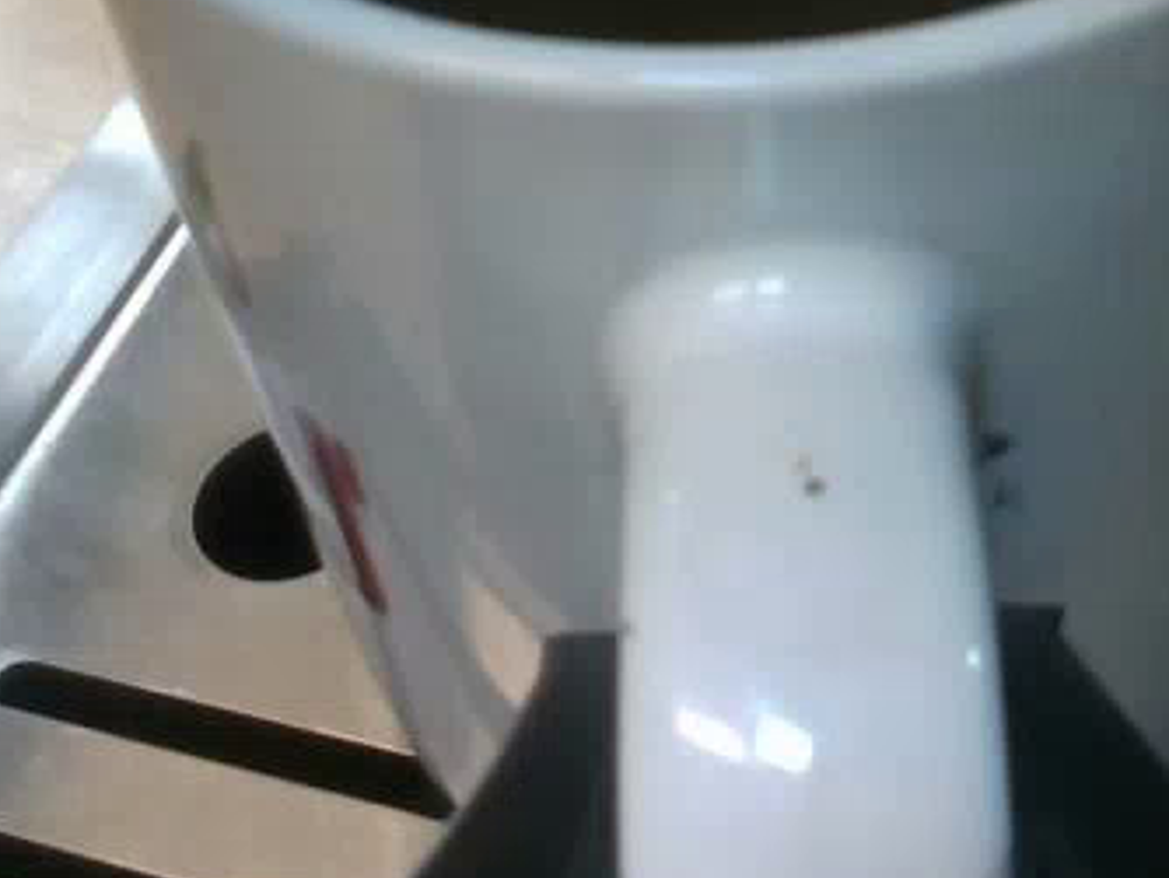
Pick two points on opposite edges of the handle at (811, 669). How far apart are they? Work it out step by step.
Real size ≈ 1.6 cm
Opposite edges: (625, 677), (995, 663)
Size in pixels = √((995 - 625)² + (677 - 663)²) = 370 px
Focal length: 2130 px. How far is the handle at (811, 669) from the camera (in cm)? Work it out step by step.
Distance = focal length · real size / size in pixels = 2130 · 1.6 / 370 = 9.2 cm
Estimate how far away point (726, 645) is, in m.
0.089
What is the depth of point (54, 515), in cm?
20.4
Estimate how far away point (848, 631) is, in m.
0.089
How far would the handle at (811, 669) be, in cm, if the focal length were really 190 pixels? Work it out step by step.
Distance = focal length · real size / size in pixels = 190 · 1.6 / 370 = 0.8 cm
